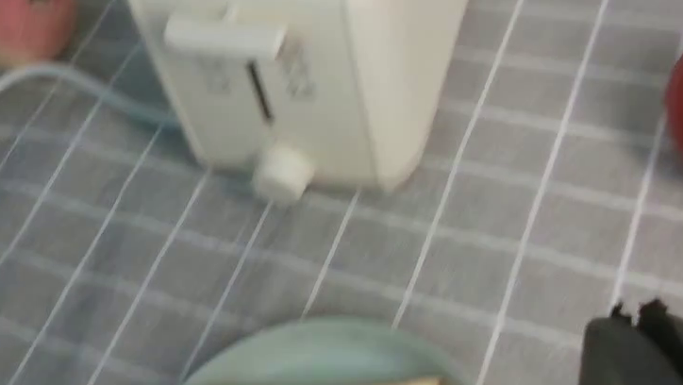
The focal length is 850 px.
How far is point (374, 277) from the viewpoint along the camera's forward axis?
46.7 cm

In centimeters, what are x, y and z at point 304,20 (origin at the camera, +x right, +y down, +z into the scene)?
(-1.6, -7.4, 36.6)

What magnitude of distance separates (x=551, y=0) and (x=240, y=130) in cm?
23.1

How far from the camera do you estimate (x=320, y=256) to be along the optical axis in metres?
0.482

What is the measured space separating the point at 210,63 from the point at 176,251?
14.3cm

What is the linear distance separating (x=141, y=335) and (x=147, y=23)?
18.1 centimetres

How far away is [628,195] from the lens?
0.465 m

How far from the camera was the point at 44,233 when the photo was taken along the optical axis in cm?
53.4

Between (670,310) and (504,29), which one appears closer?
(670,310)

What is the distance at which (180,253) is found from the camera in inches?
19.83

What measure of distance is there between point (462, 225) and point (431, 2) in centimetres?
12.3

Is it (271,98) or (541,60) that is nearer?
(271,98)

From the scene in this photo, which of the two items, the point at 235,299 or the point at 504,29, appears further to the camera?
the point at 504,29

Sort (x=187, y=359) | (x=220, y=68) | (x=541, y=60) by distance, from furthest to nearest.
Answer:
(x=541, y=60)
(x=187, y=359)
(x=220, y=68)

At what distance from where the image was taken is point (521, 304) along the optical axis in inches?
17.43

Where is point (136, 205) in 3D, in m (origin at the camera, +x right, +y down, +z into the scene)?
(-0.128, 0.008, 0.530)

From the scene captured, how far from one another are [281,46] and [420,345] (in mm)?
161

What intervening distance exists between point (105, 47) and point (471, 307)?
33.7 cm

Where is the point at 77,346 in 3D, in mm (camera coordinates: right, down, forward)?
(-150, 88, 482)

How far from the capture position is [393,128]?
0.426 metres

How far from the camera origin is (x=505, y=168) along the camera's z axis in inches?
19.25

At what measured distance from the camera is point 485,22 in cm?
55.1

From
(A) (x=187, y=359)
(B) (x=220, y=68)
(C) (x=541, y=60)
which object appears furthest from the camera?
(C) (x=541, y=60)
